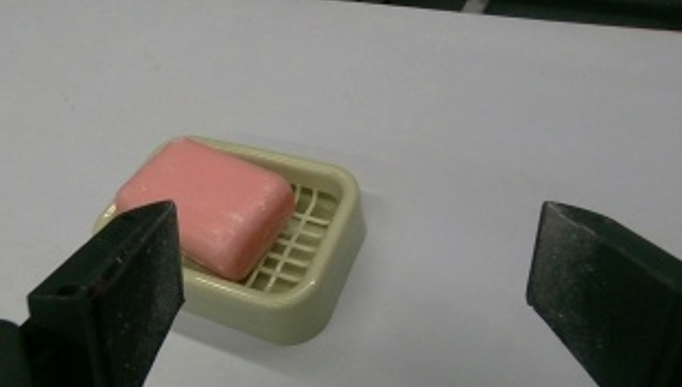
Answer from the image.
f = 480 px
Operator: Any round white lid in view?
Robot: No.
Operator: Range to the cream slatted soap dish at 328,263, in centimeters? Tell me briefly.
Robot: Looks like 20.6 centimeters.
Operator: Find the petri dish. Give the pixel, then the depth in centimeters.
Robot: I can't tell, because I don't see any petri dish.
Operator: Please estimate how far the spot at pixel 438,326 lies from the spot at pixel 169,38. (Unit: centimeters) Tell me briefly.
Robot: Around 33.1 centimeters, point to point.
